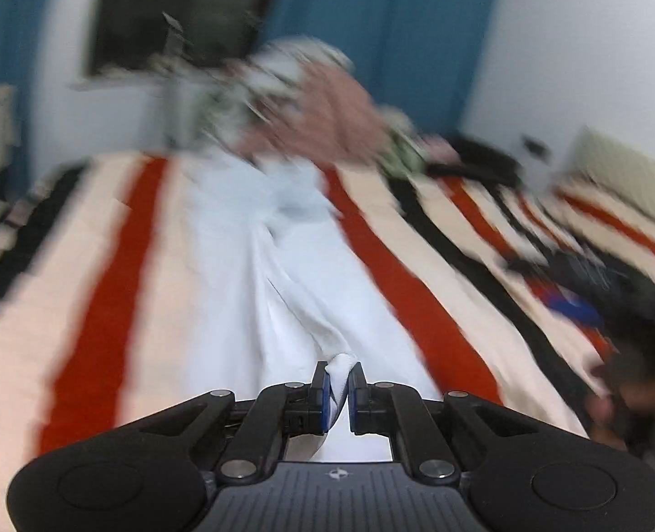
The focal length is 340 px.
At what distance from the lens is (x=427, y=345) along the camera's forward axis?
384mm

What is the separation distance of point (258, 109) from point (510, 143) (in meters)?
1.460

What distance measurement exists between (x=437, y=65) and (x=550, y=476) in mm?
2317

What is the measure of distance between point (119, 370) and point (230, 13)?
6.406 feet

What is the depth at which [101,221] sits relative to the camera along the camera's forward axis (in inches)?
17.45

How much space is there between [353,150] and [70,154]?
1.531 metres

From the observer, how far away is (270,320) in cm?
34.8

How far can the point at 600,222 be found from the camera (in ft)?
3.230

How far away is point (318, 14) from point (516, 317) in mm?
1787

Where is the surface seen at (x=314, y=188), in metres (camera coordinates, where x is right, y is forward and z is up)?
(-0.028, 0.703, 0.165)

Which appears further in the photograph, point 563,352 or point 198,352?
point 563,352

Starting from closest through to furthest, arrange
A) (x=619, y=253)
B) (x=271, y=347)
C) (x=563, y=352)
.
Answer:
1. (x=271, y=347)
2. (x=563, y=352)
3. (x=619, y=253)

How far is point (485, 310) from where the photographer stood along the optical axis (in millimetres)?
490

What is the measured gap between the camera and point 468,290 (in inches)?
21.08

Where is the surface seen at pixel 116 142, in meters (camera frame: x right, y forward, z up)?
(-1.134, 1.479, 0.685)

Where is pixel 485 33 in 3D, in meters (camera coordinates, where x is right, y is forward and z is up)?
(1.057, 1.730, 1.630)

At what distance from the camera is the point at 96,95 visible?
1304mm

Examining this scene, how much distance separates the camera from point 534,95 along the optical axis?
4.938 ft

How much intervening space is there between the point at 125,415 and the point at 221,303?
0.539 feet

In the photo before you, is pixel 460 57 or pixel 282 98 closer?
pixel 282 98

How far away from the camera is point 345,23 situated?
1538mm

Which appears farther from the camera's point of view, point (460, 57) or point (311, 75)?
point (460, 57)

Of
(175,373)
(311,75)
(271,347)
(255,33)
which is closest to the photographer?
(175,373)
